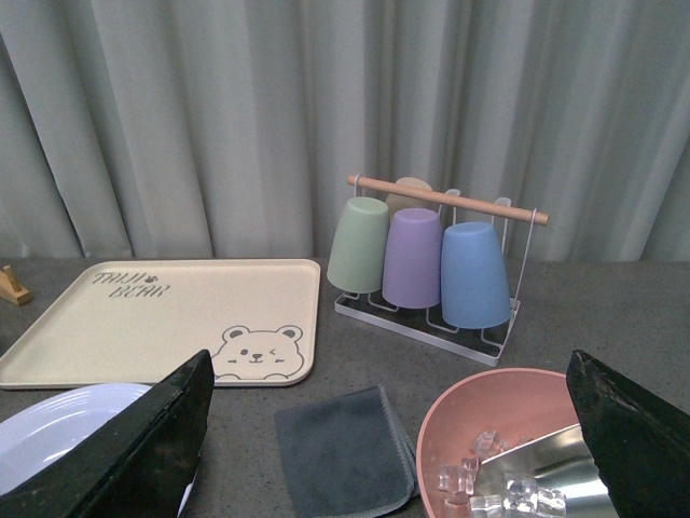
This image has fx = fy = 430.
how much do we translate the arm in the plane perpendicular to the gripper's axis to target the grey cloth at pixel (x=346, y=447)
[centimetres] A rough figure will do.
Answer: 1 centimeter to the left, 29 centimeters down
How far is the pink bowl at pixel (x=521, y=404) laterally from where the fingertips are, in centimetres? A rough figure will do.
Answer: 15 centimeters to the right
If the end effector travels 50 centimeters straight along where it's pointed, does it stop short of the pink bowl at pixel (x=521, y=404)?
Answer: nope
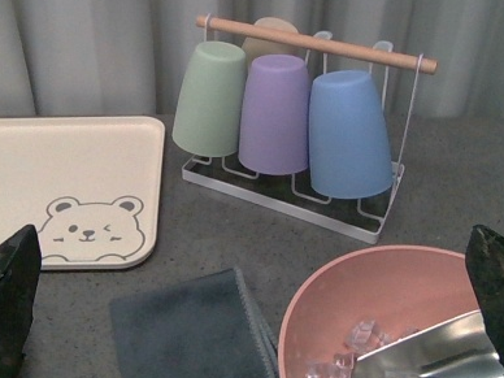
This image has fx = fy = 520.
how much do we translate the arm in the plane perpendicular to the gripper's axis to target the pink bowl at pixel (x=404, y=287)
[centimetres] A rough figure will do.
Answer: 15 centimeters to the right, 23 centimeters down
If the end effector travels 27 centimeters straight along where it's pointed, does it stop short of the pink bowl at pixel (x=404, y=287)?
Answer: nope
